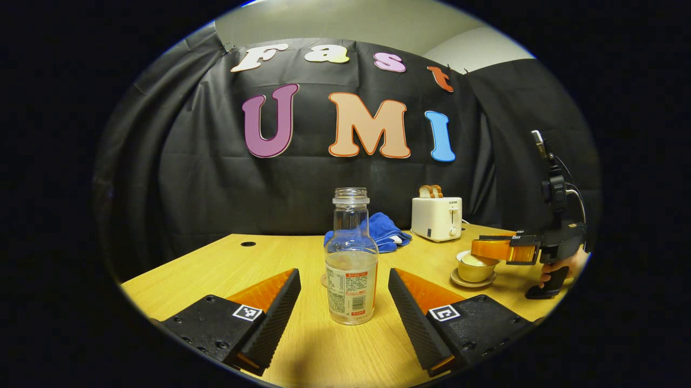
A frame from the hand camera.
**Question:** What's the camera's distance to pixel (280, 276)?
(1) 12.7 cm (2) 7.9 cm
**Answer:** 1

**Question:** I want to know how far pixel (339, 147) is from pixel (419, 151).
(1) 62.9 cm (2) 34.1 cm
**Answer:** 2

**Question:** Distance from pixel (207, 204) to pixel (246, 155)?
(1) 28.4 cm (2) 16.2 cm
**Answer:** 1

**Question:** How far into the scene is pixel (419, 151), counting from the camera?
(1) 111.4 cm (2) 66.2 cm
**Answer:** 2

**Question:** Please compare pixel (246, 155) and pixel (459, 120) and say which is nearer to the camera.
(1) pixel (459, 120) (2) pixel (246, 155)
**Answer:** 2

**Question:** What's the distance to pixel (227, 279) from the camera position?
(1) 33.5 cm (2) 12.1 cm (3) 23.9 cm (4) 17.0 cm
**Answer:** 3

**Question:** How far from the camera would you say pixel (207, 204) is?
(1) 6.8 cm (2) 13.6 cm (3) 53.8 cm (4) 27.0 cm
**Answer:** 3

**Question:** Looking at this photo, what's the depth of pixel (339, 147)?
(1) 59.6 cm (2) 110.7 cm
**Answer:** 1

